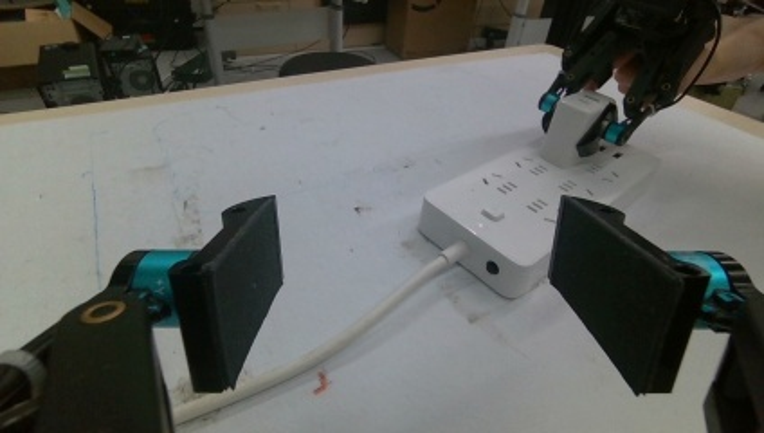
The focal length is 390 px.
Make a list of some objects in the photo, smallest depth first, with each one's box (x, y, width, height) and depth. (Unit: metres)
- black chair: [279, 52, 96, 26], 1.202 m
- black computer tower: [38, 43, 70, 65], 1.244 m
- black computer tower: [99, 34, 63, 63], 1.433 m
- cardboard box: [0, 4, 112, 63], 1.769 m
- cardboard box: [386, 0, 90, 60], 2.571 m

